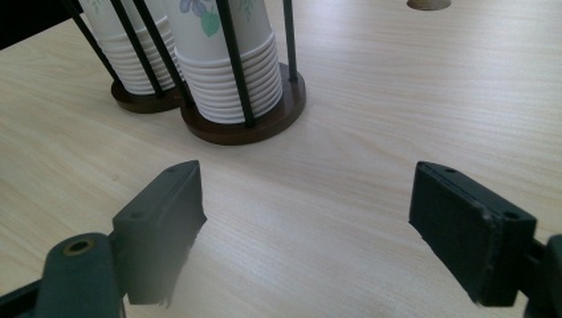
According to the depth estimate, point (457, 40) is 0.280m from the camera.
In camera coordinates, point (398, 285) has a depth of 0.138m.
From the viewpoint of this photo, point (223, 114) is 0.211m away.
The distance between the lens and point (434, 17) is 0.319m.
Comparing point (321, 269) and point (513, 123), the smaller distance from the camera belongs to point (321, 269).
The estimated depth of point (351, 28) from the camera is 0.325m.
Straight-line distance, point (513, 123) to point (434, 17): 0.180m.
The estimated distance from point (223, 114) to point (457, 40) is 0.242m.
